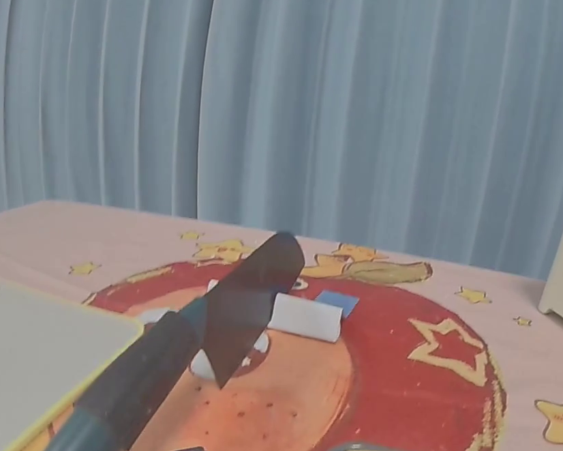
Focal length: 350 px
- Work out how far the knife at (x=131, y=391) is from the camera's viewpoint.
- Around 13.0 centimeters
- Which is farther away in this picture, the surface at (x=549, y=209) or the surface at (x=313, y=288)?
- The surface at (x=549, y=209)
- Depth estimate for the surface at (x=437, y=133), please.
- Around 84.6 centimeters
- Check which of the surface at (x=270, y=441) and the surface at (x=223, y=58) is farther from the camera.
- The surface at (x=223, y=58)
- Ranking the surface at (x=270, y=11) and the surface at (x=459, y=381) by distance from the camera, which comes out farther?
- The surface at (x=270, y=11)
